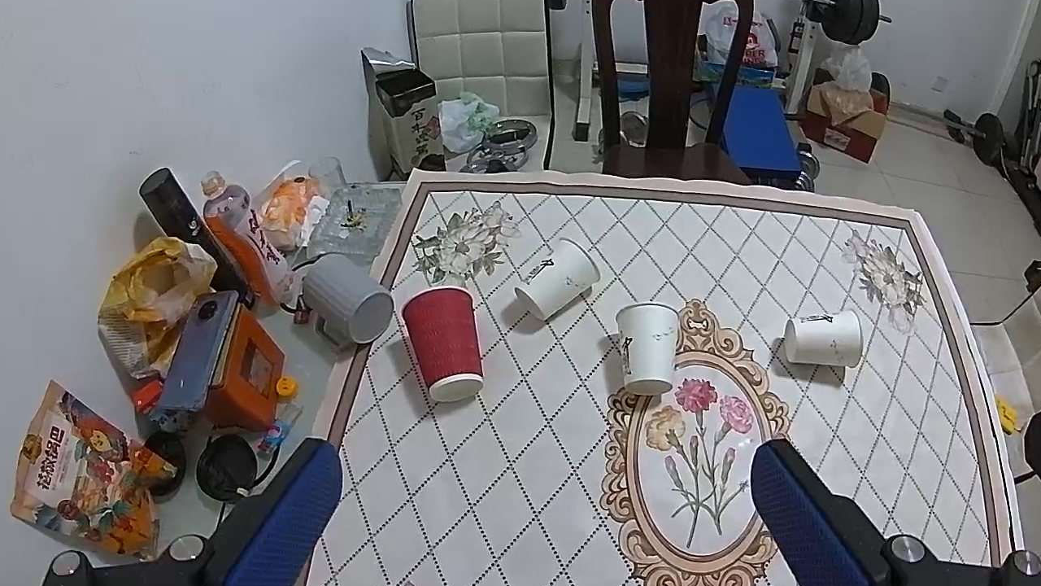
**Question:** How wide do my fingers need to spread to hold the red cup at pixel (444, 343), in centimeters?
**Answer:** 7.7cm.

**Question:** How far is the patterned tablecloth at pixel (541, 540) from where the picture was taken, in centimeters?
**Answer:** 45.3cm.

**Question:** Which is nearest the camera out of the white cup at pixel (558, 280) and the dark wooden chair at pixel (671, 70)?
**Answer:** The white cup.

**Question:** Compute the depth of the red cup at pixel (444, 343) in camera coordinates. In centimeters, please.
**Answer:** 52.4cm.

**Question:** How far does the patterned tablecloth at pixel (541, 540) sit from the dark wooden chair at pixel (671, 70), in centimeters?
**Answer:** 115.0cm.

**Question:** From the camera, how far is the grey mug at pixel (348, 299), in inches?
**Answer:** 21.9in.

